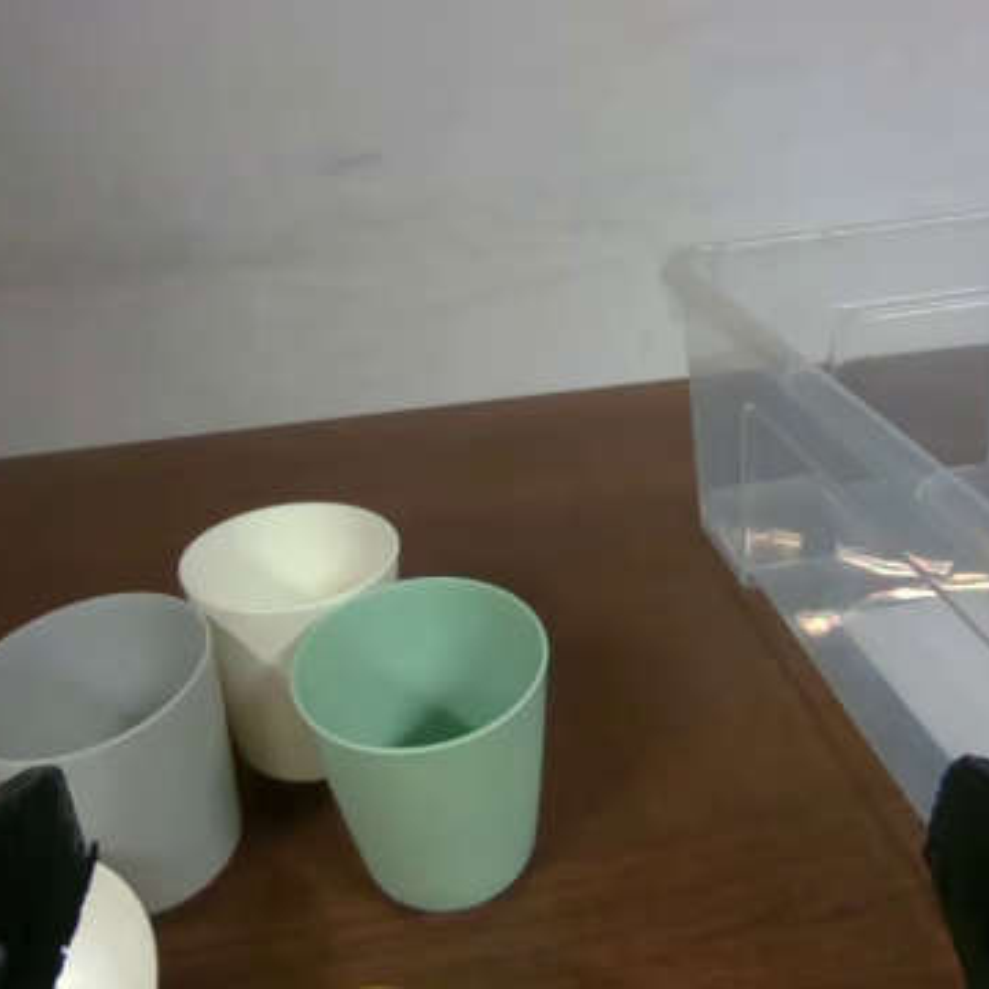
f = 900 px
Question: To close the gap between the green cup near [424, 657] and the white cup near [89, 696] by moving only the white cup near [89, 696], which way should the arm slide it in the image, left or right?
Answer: right

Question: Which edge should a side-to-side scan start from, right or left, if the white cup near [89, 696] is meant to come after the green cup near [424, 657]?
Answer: right

